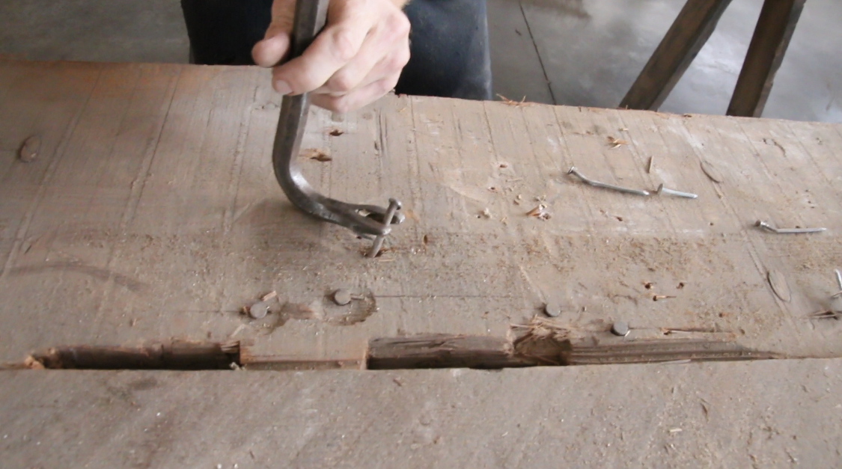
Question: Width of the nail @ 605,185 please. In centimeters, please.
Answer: 0.4 cm.

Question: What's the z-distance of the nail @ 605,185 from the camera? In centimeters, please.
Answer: 65.1 cm.

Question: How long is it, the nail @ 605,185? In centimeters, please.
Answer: 7.0 cm.

